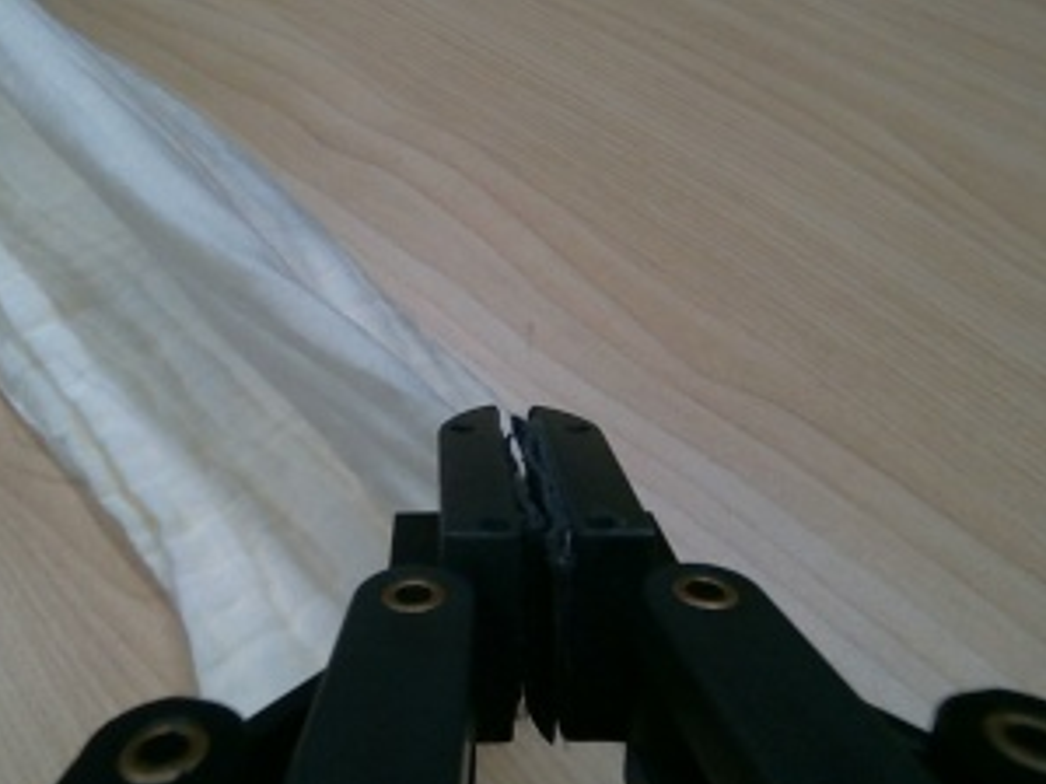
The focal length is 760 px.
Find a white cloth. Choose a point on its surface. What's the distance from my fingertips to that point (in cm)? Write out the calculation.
Where the fingertips would meet: at (510, 460), depth ~ 11.2 cm
White cloth: at (218, 372), depth ~ 18.1 cm
Ahead = object depth - fingertip depth = 18.1 - 11.2 = 6.9 cm
Right of the fingertips ~ -6.4 cm
Down from the fingertips ~ -1.7 cm
Distance = sqrt(ahead**2 + right**2 + down**2) = sqrt(6.9**2 + (-6.4)**2 + (-1.7)**2) = 9.6 cm
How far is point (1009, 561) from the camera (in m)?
0.150
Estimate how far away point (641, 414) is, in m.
0.172
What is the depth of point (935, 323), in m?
0.184
